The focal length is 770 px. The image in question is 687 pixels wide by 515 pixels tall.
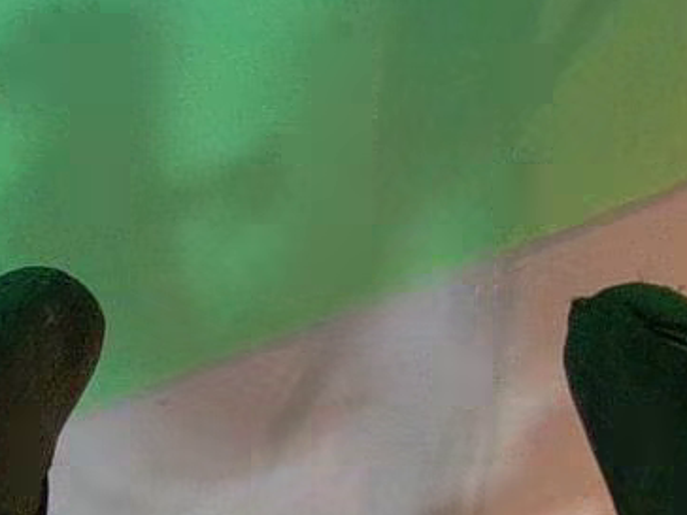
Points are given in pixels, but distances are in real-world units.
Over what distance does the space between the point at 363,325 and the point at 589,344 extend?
0.298 metres

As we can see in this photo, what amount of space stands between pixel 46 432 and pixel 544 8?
0.273m

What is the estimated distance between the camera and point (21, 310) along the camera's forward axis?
8.2 centimetres

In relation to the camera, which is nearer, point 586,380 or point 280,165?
point 586,380

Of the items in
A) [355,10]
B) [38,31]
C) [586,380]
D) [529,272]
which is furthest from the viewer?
[529,272]

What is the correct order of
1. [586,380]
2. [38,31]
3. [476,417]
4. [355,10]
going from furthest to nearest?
[476,417], [355,10], [38,31], [586,380]

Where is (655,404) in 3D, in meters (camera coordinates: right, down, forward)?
(0.032, 0.015, 0.084)

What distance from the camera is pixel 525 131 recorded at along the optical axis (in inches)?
13.57

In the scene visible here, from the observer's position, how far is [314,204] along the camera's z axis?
32.7cm

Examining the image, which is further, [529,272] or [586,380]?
[529,272]

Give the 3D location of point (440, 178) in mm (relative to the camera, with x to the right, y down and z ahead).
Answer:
(42, -35, 344)

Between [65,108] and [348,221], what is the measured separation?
0.133 metres

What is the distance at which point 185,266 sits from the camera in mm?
322

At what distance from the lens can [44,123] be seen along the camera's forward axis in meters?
0.257

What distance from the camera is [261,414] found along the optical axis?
0.414m

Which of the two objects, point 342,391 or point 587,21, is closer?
point 587,21

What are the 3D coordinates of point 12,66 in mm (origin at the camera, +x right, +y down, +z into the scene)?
(-107, -62, 240)

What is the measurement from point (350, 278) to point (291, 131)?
0.304 ft

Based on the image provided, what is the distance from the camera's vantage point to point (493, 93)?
323mm

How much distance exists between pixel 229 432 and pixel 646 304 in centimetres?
34.8

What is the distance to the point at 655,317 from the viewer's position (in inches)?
3.50

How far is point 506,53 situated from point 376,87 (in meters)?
0.055

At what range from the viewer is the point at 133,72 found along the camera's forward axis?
0.257 metres
